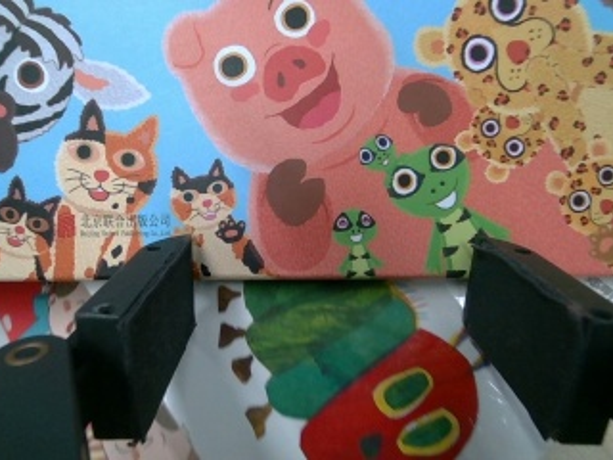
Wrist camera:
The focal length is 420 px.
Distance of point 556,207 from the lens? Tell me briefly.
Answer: Looks like 92 mm.
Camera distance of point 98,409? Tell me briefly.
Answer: Roughly 62 mm from the viewpoint.
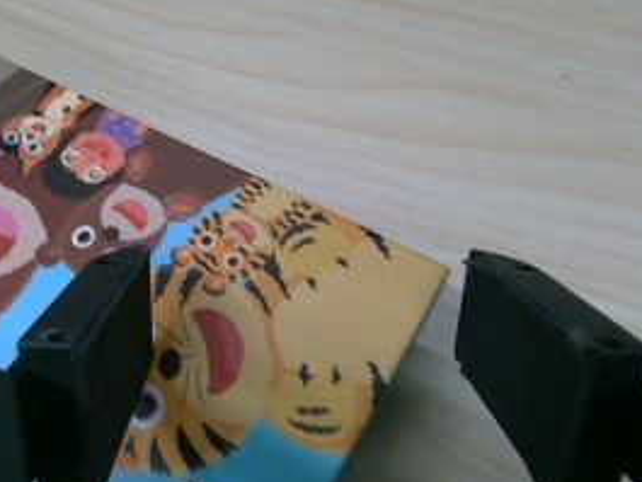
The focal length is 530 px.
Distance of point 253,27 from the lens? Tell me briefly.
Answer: Looks like 192 mm.
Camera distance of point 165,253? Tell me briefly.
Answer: Roughly 112 mm from the viewpoint.
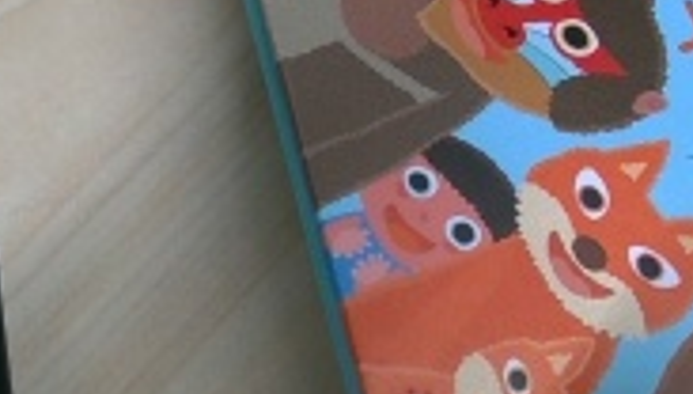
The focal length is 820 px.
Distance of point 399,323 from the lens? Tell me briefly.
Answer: Looks like 97 mm.
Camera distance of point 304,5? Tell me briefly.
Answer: Roughly 121 mm from the viewpoint.
